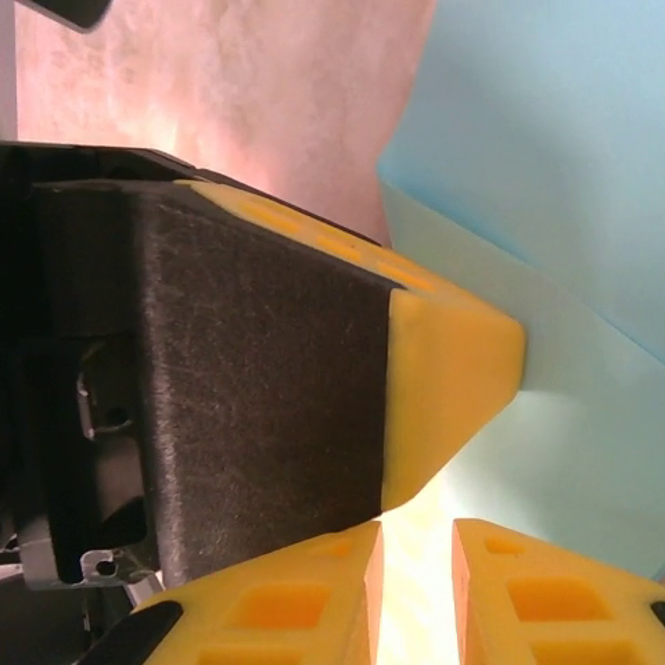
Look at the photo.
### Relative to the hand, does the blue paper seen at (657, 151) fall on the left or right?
right

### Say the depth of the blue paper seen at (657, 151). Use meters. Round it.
0.09

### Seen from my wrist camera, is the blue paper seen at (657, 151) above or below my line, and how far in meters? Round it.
0.06 up

